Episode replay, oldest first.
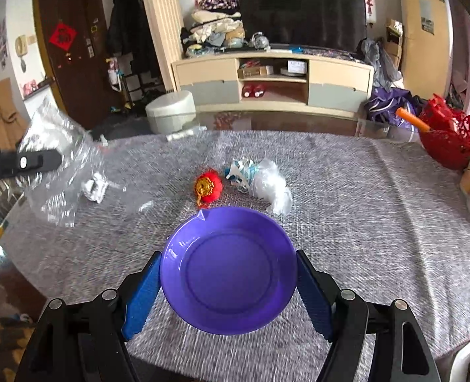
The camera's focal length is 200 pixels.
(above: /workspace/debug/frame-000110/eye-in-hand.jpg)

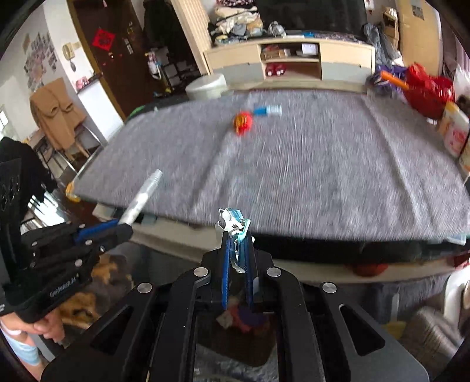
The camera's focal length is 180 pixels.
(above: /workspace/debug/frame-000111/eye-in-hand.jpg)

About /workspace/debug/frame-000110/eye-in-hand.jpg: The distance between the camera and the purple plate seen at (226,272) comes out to 11 cm.
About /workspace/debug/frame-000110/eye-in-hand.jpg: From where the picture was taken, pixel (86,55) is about 146 cm away.
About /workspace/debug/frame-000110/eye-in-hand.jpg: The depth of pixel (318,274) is 8 cm.
